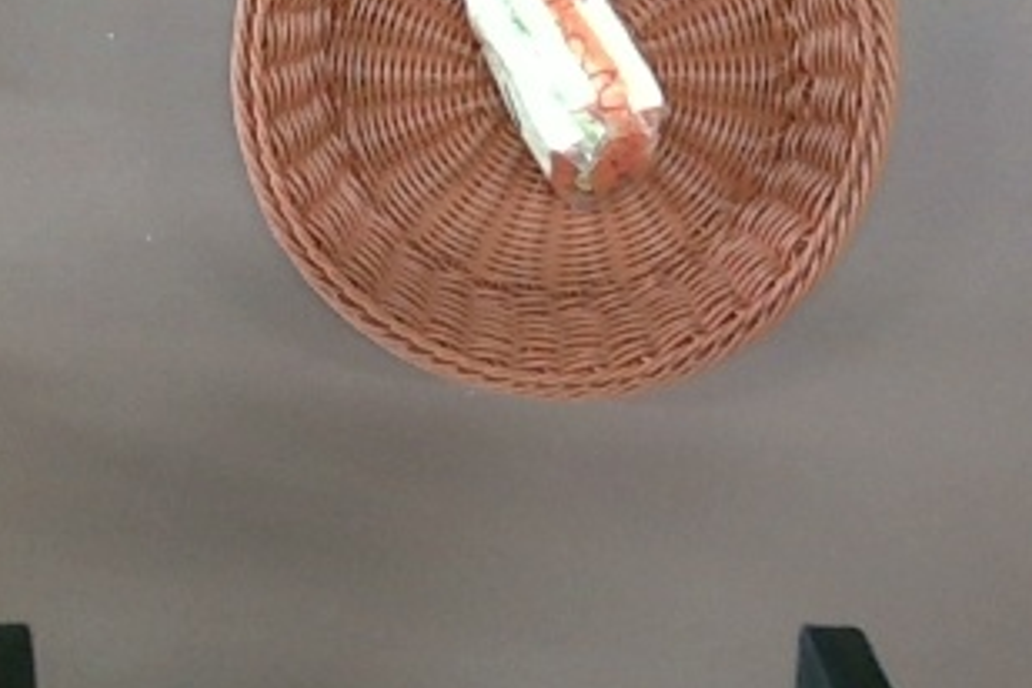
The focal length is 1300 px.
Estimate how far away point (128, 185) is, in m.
0.642
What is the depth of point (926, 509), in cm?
66.6
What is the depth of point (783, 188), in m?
0.609
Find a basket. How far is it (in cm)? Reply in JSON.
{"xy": [349, 215], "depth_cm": 61.6}
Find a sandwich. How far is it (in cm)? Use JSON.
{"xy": [552, 31], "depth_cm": 51.9}
